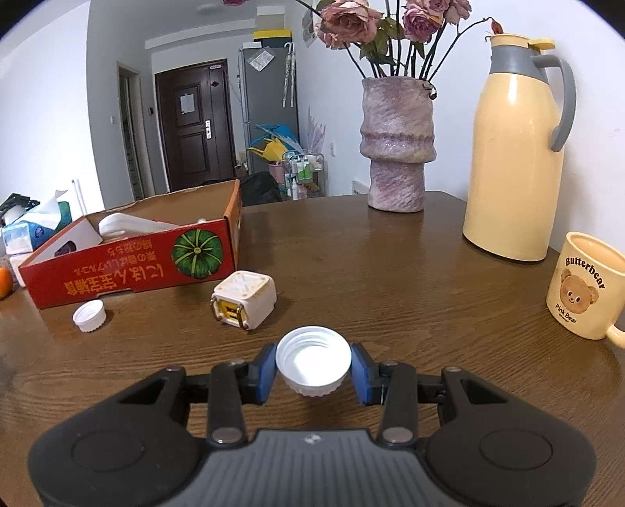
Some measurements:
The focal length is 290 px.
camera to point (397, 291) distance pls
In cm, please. 28.1 cm.
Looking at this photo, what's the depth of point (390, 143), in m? 0.421 m.
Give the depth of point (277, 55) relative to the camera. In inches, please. 87.5 in.
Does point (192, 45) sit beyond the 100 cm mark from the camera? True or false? True.
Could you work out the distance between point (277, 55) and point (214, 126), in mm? 2071 mm.
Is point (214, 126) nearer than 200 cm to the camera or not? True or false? False.
